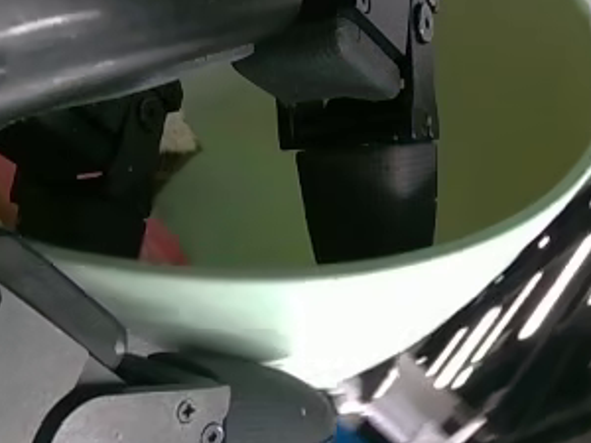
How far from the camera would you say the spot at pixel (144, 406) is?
It's 10.6 centimeters away.

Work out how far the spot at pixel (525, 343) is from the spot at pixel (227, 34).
roughly 671.2 centimeters

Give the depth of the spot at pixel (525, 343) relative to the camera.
642.3 centimeters from the camera.

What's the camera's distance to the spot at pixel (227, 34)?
Roughly 8.5 centimeters from the viewpoint.

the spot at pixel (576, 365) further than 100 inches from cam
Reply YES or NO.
YES

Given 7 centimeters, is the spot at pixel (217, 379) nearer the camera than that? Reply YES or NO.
NO

